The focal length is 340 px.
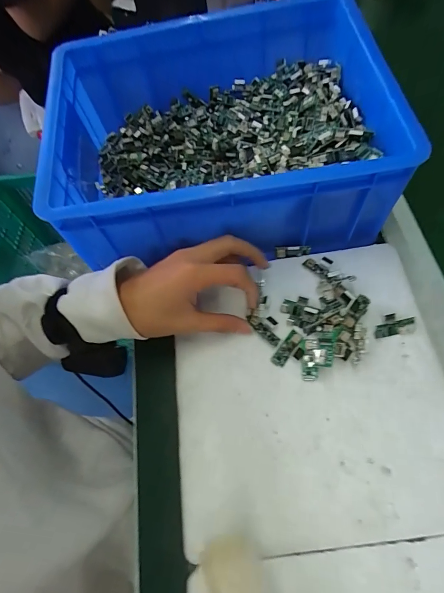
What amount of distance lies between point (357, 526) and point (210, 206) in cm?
29.2

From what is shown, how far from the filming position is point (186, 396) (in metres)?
0.321

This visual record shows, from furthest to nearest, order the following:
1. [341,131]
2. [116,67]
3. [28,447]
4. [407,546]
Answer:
[116,67]
[341,131]
[28,447]
[407,546]

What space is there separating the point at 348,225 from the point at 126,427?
1.227ft

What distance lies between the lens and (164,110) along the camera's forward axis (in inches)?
17.80

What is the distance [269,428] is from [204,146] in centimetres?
34.2

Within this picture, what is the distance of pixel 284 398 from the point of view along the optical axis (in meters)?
0.308

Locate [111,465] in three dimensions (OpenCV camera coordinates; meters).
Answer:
(-0.116, 0.178, 0.349)

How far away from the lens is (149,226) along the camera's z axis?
1.070ft

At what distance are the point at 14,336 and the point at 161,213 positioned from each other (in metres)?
0.185

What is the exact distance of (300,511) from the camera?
265mm

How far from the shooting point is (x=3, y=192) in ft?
3.363

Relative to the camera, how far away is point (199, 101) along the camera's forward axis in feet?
1.512

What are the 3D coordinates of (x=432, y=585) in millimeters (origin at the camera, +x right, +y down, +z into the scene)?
(156, 214, 236)

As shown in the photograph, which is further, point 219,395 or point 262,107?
point 262,107

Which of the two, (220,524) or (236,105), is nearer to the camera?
(220,524)

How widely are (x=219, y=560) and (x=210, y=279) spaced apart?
0.219 metres

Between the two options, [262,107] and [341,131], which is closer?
[341,131]

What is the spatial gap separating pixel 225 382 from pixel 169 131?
12.97 inches

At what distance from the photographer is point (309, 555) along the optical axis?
0.833ft

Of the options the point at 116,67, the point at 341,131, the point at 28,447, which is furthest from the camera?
the point at 116,67

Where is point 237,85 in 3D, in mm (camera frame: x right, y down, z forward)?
(20, -263, 439)

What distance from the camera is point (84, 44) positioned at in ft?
1.313
